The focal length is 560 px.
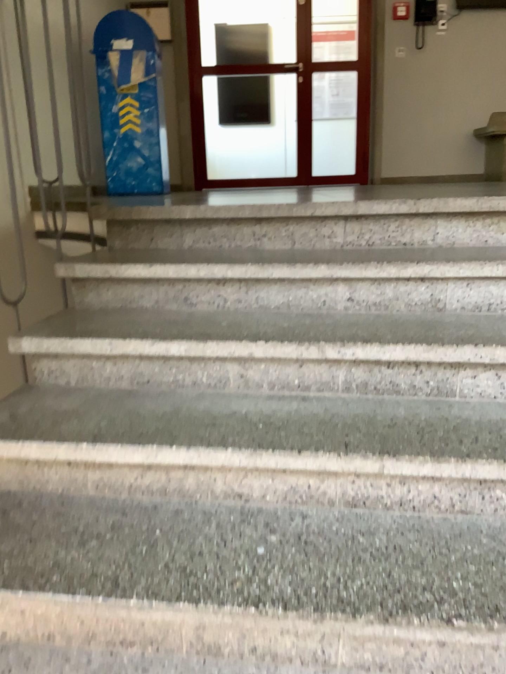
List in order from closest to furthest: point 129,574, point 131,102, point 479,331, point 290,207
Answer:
point 129,574
point 479,331
point 290,207
point 131,102

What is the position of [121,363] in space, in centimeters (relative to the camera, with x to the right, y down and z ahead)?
(-38, 10, 164)

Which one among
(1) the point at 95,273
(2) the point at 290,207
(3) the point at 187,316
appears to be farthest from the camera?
(2) the point at 290,207

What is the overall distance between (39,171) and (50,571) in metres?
2.40

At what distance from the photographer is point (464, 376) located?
149cm

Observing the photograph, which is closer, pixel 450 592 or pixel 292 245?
pixel 450 592

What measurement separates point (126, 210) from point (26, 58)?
4.39ft

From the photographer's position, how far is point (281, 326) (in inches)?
65.6

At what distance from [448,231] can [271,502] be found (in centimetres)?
110

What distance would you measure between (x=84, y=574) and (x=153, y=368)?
62cm

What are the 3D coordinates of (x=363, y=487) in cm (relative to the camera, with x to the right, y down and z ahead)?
(26, 36, 130)

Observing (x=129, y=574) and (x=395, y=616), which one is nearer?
(x=395, y=616)

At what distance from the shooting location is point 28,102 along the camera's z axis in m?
2.95

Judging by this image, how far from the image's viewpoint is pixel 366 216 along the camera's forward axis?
1.98 meters

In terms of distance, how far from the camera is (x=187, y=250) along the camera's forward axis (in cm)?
195

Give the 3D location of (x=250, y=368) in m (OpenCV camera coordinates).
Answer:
(0.00, 0.11, 1.57)

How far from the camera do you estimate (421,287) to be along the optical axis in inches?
68.5

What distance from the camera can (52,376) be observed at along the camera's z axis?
5.63 feet

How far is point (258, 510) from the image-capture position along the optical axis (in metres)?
1.32

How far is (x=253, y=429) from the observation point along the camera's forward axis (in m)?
1.39

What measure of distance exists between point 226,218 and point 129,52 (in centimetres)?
199

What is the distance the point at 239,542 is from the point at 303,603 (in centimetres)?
22

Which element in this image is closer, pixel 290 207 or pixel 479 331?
pixel 479 331
